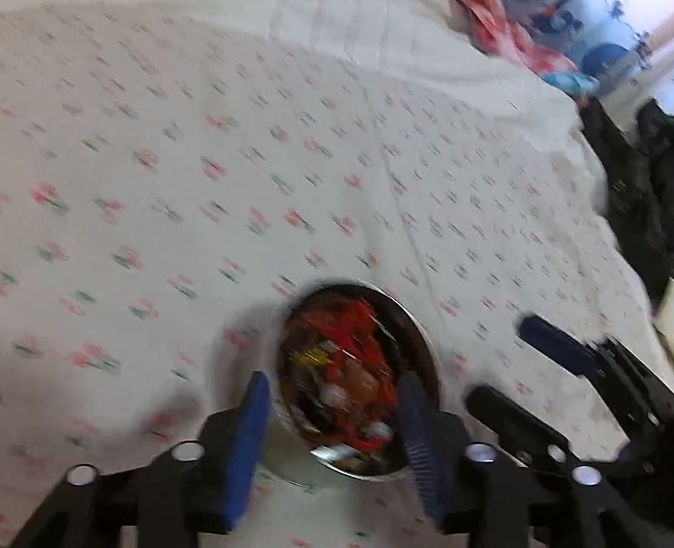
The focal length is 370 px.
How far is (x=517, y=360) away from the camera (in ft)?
0.886

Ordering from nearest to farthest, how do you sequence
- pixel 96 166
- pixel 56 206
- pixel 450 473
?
pixel 450 473
pixel 56 206
pixel 96 166

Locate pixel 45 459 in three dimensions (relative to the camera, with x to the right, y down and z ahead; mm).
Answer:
(-116, 72, 98)

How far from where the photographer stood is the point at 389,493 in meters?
0.176

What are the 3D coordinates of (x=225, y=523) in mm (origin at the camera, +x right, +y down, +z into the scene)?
(-23, 51, 60)

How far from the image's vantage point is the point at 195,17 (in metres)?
0.295

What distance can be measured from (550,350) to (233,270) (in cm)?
18.8

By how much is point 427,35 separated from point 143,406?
24.43 inches

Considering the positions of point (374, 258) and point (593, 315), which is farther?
point (593, 315)

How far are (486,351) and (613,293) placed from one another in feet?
1.349

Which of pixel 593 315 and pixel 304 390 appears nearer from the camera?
pixel 304 390

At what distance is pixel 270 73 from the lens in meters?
0.291

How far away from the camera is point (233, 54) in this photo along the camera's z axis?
28.3 cm

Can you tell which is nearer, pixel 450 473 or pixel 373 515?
pixel 450 473

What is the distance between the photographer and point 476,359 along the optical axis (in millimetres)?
251

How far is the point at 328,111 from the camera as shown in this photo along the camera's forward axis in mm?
303

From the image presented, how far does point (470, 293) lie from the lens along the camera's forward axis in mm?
285

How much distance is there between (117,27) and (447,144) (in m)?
0.361

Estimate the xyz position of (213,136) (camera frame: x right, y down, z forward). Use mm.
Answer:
(-83, -94, 229)

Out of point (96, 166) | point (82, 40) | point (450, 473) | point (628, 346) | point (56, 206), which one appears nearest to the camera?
point (450, 473)

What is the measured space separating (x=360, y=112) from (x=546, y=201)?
287 millimetres

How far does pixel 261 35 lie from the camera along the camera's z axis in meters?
0.342
